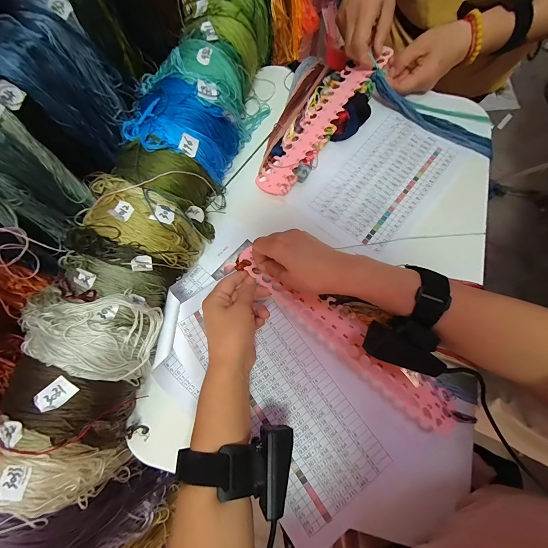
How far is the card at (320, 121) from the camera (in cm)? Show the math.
Endpoints: (354, 66), (261, 190)
Real size ≈ 22.8 cm
Size in the image = √((354 − 261)² + (190 − 66)²) = 155 px
Focal length ≈ 280 px
Distance from the camera = focal length × real size / size in the image = 280 × 22.8 / 155 = 41.2 cm
